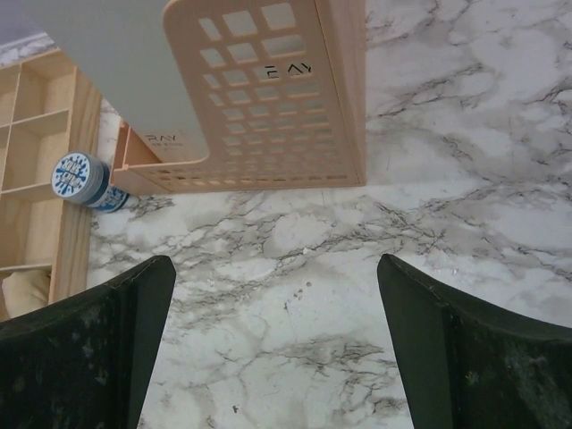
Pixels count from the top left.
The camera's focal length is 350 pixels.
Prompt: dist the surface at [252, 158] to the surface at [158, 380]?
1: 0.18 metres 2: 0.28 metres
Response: 2

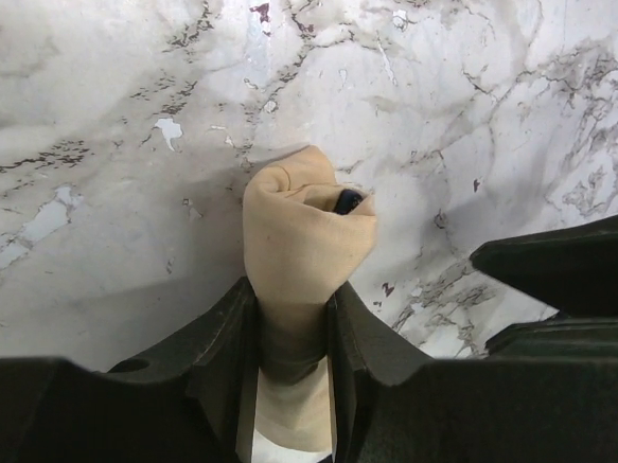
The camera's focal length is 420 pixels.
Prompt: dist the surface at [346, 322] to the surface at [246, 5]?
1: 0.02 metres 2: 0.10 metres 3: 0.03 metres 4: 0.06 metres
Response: 2

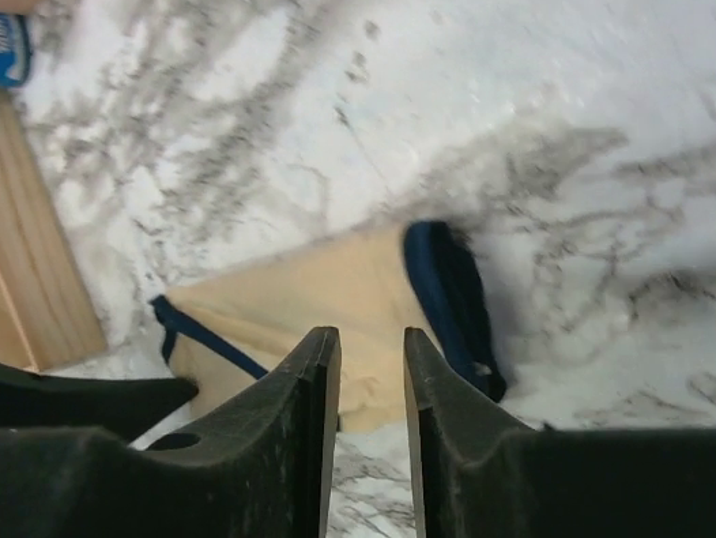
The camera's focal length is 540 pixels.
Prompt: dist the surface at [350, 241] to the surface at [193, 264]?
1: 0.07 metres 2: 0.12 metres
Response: 2

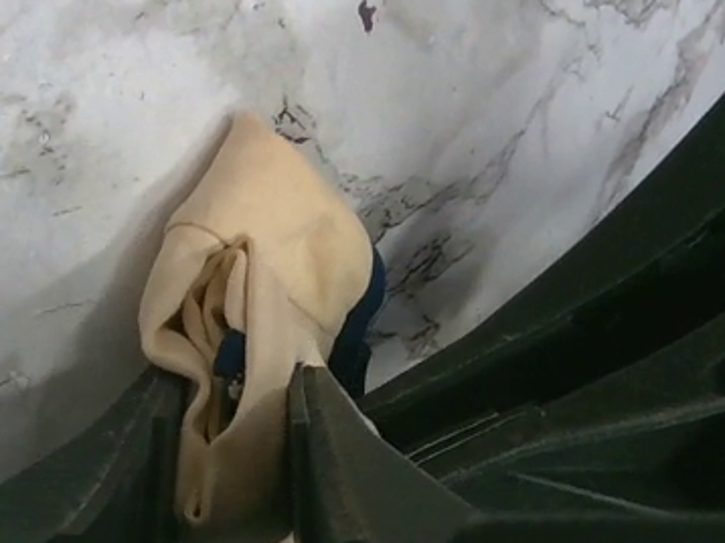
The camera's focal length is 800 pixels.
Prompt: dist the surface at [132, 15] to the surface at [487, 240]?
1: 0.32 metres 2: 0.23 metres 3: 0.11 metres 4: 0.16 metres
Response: 4

